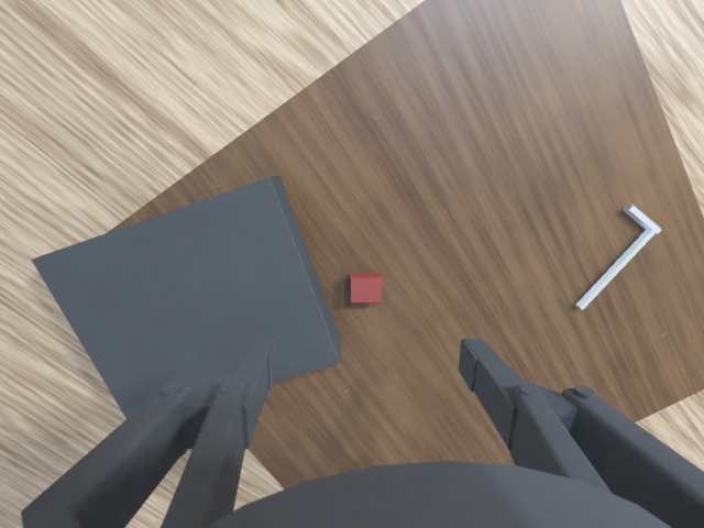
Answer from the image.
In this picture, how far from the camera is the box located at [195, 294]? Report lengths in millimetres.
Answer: roughly 215 millimeters
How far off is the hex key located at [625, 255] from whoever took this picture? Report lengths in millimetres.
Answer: roughly 236 millimeters
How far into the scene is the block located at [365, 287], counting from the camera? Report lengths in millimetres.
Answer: roughly 234 millimeters
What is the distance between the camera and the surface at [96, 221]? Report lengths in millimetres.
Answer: roughly 234 millimeters
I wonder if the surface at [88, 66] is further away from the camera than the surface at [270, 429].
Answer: no
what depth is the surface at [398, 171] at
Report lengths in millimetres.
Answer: roughly 225 millimeters
